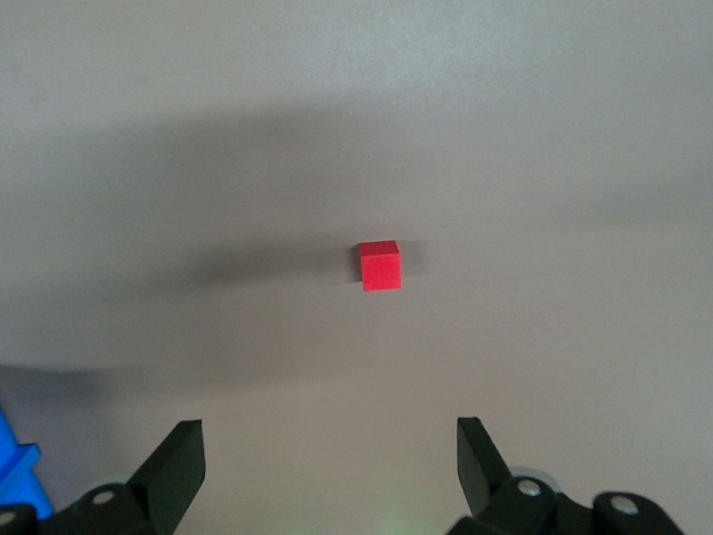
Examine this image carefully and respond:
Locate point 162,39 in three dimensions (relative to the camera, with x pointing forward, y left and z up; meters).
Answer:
(0.334, 0.154, 0.180)

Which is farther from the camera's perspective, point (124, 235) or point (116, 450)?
point (116, 450)

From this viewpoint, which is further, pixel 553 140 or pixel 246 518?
pixel 246 518

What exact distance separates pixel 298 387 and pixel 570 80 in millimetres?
394

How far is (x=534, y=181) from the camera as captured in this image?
390 millimetres

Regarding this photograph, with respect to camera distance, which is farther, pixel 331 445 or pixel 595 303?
pixel 331 445

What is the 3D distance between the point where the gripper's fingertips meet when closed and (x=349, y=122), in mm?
272

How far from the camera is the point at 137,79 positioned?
34.5cm

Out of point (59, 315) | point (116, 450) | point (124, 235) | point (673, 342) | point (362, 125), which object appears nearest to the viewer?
point (362, 125)

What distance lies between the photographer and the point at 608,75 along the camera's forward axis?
35.6 centimetres

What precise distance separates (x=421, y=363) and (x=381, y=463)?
0.15 metres

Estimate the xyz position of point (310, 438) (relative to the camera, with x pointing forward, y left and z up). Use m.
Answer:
(0.503, 0.057, -0.198)

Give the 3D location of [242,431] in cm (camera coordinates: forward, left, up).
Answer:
(49.5, 13.5, -18.8)

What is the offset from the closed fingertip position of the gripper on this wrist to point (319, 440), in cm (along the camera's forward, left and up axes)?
(34.0, 3.6, -14.1)

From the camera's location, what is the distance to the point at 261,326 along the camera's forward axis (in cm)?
44.0

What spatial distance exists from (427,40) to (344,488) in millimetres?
502

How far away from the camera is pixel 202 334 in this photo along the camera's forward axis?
0.44 meters

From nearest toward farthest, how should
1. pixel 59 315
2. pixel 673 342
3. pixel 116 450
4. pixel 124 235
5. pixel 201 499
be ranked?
pixel 124 235 → pixel 59 315 → pixel 673 342 → pixel 116 450 → pixel 201 499

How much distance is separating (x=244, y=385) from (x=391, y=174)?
274mm

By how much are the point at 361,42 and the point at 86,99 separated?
0.23 metres

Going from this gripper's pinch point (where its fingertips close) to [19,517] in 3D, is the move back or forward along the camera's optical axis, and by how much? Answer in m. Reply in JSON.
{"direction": "back", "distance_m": 0.068}

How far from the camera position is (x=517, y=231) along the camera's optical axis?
40.9cm

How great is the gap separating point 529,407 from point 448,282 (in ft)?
0.64

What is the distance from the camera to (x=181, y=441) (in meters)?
0.13

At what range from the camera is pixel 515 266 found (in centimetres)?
42.4

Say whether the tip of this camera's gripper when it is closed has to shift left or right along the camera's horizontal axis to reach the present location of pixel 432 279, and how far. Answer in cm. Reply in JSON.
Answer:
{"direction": "right", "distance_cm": 8.3}

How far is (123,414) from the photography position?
479 millimetres
